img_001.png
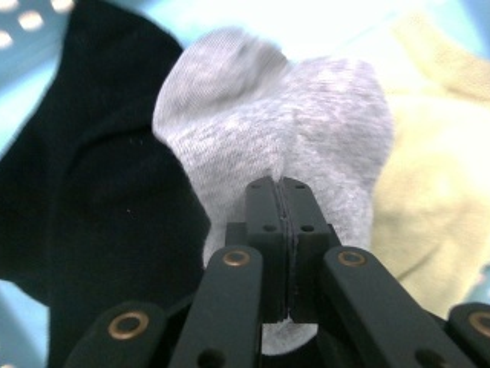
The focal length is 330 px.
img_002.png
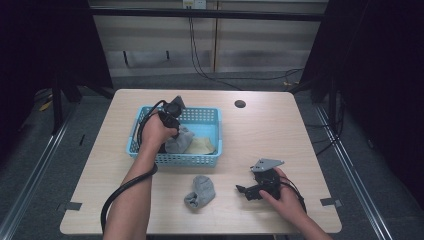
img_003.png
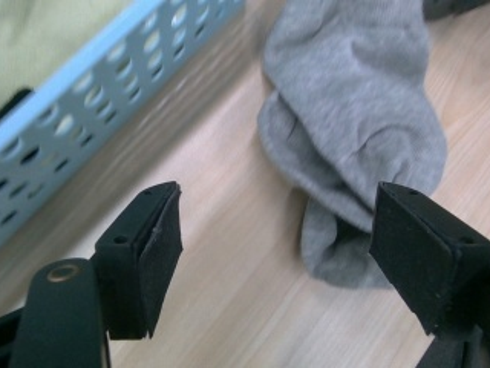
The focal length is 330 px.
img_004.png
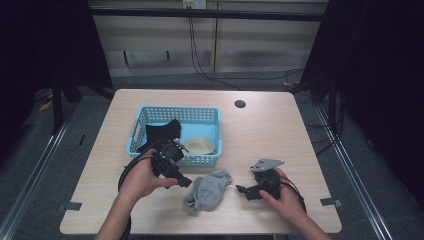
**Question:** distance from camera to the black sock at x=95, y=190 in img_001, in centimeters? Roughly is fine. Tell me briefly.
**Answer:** Its depth is about 15 centimetres.

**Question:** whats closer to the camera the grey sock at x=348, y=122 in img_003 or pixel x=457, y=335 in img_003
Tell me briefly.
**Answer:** Pixel x=457, y=335 in img_003 is nearer the lens.

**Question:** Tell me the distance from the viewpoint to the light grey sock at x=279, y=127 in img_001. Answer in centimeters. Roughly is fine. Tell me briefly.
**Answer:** 11 centimetres, roughly.

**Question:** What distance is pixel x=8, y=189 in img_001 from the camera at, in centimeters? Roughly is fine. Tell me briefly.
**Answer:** Looks like 15 centimetres.

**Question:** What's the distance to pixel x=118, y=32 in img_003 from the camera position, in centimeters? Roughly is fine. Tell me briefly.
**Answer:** Roughly 9 centimetres.

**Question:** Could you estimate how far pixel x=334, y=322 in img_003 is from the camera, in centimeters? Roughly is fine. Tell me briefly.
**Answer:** Roughly 19 centimetres.

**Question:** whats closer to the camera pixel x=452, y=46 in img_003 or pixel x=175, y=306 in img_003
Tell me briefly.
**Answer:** Pixel x=175, y=306 in img_003, I think.

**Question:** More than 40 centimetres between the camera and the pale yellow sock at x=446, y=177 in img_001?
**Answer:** No.

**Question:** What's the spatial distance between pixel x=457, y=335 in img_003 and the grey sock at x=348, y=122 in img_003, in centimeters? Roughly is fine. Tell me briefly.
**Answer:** About 11 centimetres, straight-line.

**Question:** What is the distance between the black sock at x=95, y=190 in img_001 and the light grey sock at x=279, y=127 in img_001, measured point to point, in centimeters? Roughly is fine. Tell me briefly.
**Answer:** About 9 centimetres apart.

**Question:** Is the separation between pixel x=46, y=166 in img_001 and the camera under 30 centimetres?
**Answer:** Yes.

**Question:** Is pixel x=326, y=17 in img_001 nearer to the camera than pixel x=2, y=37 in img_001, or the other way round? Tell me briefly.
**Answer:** Pixel x=2, y=37 in img_001 is the nearer one.

